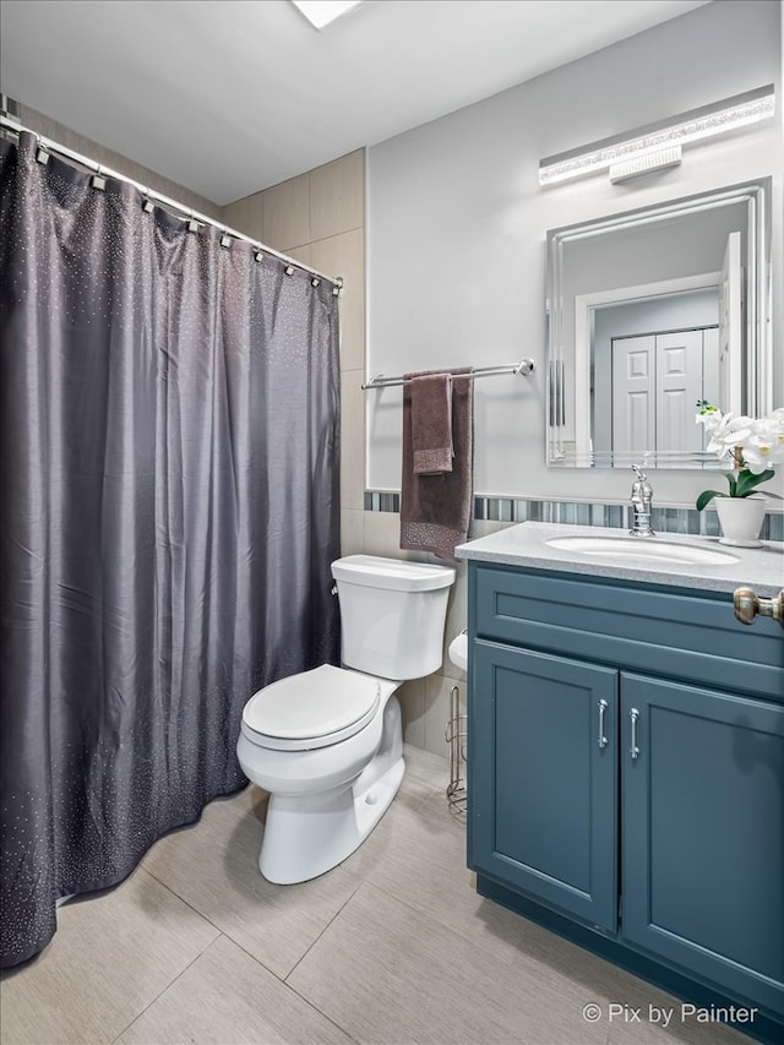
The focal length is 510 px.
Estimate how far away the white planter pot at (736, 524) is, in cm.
132.0
